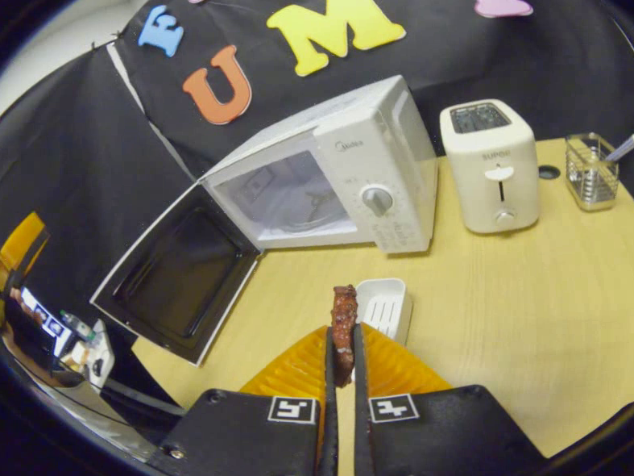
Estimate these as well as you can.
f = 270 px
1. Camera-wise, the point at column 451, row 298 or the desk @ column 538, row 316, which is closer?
the desk @ column 538, row 316
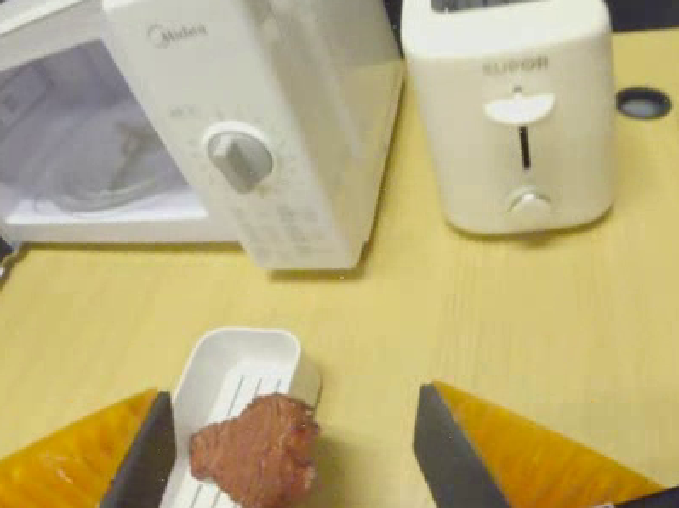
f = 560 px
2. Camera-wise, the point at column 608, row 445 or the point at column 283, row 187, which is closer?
the point at column 608, row 445
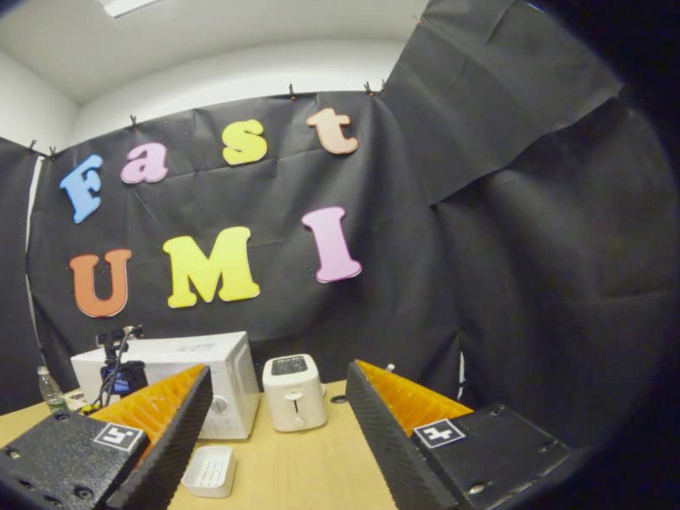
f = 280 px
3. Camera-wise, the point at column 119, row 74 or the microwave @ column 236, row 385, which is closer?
the microwave @ column 236, row 385
